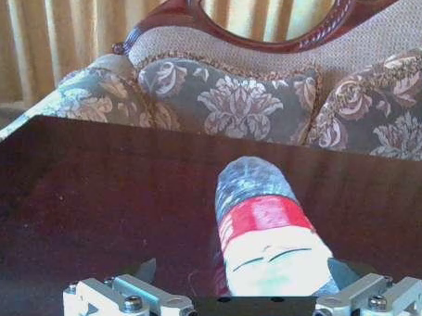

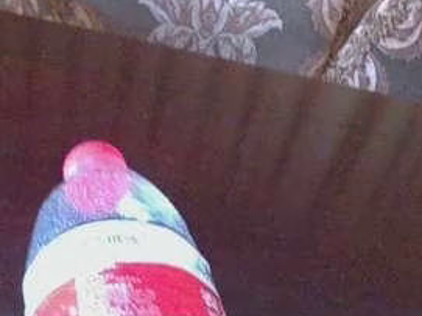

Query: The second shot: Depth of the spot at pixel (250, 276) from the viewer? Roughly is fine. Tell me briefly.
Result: About 0.3 meters from the camera.
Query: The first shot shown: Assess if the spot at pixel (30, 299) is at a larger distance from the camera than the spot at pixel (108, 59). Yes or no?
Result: No
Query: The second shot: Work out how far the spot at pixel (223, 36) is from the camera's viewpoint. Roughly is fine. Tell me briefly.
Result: Looks like 1.4 meters.
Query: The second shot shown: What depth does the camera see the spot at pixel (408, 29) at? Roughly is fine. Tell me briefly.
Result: Approximately 1.4 meters.
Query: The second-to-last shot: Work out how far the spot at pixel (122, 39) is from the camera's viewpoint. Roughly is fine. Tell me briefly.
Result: Somewhere near 2.1 meters.
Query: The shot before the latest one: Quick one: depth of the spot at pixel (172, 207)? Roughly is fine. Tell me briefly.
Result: 0.3 meters or so.
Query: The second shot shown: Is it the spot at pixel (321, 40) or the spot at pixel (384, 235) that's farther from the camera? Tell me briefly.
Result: The spot at pixel (321, 40) is the more distant one.
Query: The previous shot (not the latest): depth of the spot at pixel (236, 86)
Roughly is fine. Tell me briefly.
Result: That's 1.4 meters.
